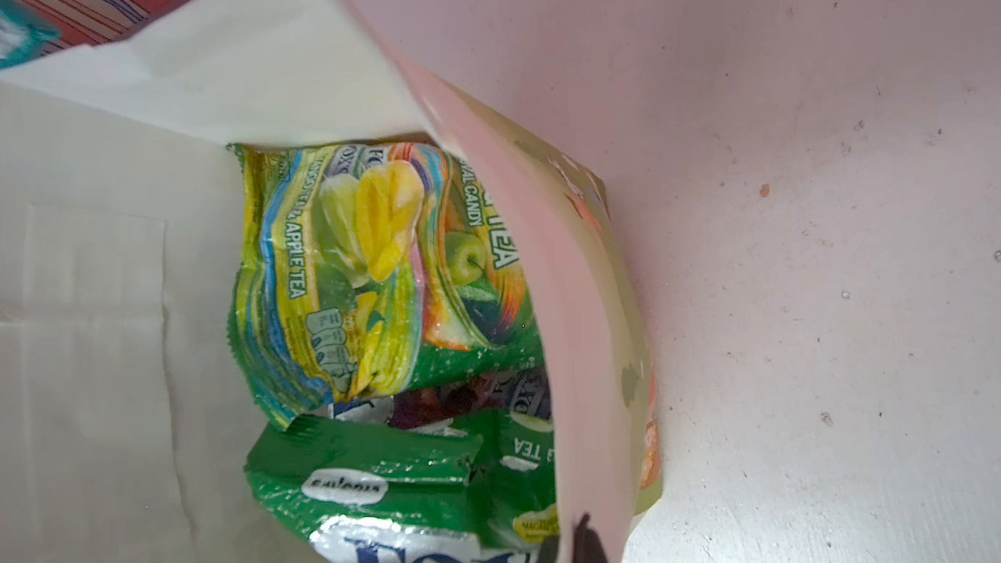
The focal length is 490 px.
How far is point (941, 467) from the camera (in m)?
0.276
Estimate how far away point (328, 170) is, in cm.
20.1
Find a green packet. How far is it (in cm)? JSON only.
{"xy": [381, 289], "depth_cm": 18.6}
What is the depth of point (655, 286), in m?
0.340
